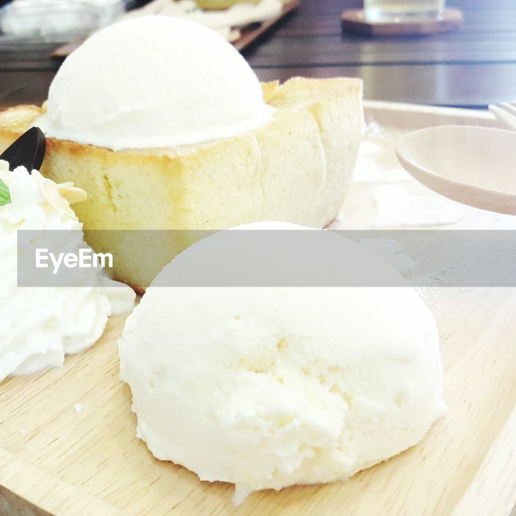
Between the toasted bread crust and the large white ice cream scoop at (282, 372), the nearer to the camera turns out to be the large white ice cream scoop.
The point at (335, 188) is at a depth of 30.7 cm.
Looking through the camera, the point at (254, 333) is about 20.9 cm away.
